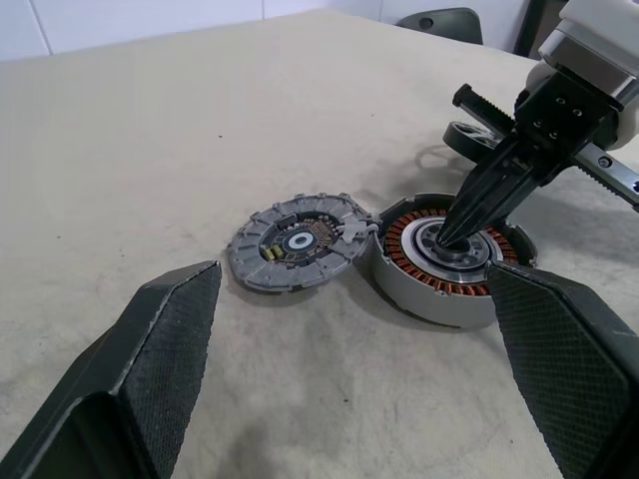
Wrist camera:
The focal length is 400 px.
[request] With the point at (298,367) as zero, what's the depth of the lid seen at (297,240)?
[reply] Approx. 54 millimetres
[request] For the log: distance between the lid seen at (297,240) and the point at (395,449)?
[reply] Approx. 130 millimetres
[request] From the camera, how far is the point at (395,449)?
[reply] Approx. 166 millimetres
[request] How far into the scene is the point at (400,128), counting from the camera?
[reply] Approx. 400 millimetres
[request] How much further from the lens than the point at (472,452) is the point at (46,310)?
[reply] Approx. 49 millimetres
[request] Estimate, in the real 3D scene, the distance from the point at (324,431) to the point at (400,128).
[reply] Approx. 314 millimetres
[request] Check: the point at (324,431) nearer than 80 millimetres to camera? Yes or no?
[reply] No
